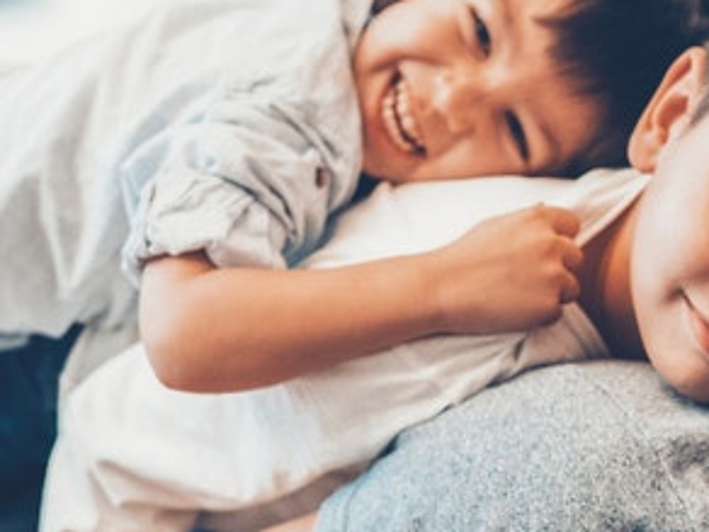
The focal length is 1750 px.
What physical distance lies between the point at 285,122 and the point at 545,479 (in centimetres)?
41

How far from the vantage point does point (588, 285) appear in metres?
1.25

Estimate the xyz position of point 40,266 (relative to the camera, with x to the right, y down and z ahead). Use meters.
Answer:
(-0.26, 0.00, 1.45)

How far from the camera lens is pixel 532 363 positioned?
116 cm

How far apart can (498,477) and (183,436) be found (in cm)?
32

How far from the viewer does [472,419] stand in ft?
3.49

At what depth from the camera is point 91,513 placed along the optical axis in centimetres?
129

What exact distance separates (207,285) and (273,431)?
0.40 ft

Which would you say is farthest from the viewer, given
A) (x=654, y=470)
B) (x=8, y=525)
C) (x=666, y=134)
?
(x=8, y=525)

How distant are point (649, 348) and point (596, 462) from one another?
0.47 feet

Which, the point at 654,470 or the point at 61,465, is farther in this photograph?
the point at 61,465

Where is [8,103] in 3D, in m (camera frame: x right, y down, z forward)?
(-0.29, -0.14, 1.50)

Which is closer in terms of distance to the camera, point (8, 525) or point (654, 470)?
point (654, 470)

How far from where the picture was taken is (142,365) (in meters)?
1.30

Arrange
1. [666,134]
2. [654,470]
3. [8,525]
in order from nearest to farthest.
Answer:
[654,470]
[666,134]
[8,525]

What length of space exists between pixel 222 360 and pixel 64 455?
27cm

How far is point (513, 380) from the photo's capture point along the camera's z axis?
1.12 meters

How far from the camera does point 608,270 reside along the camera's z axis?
124cm

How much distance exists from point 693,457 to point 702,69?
1.13 ft

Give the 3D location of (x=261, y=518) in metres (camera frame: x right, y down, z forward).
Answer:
(-0.07, 0.19, 1.27)

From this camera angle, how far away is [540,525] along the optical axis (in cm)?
97

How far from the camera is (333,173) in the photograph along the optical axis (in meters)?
1.32
